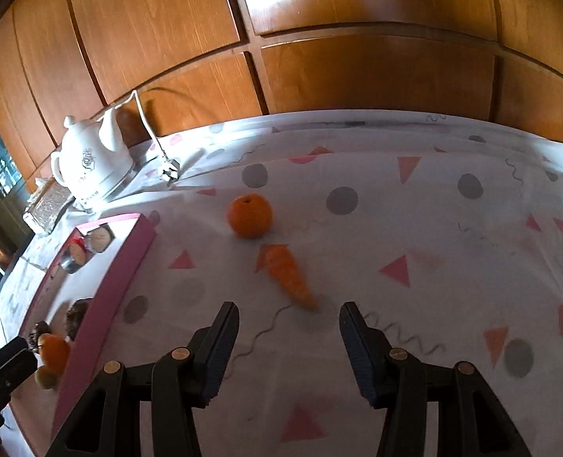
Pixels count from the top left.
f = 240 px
Looking at this photo, what's the depth of the spot at pixel <287, 382>?
approximately 0.12 m

Figure out whether the spot at pixel <210, 167> or the spot at pixel <267, 315> is nearer the camera.
the spot at pixel <267, 315>

So how much further back is the spot at pixel <274, 195> than the spot at pixel <165, 289>, then?
approximately 0.06 m

I want to know how far the spot at pixel <385, 75> is from the camera.
approximately 0.27 m

In this picture, how far from the camera is the spot at pixel <437, 315>?
approximately 0.13 m

Using depth, how far is the spot at pixel <267, 315> from the spot at pixel <210, 167>?
approximately 0.24 m

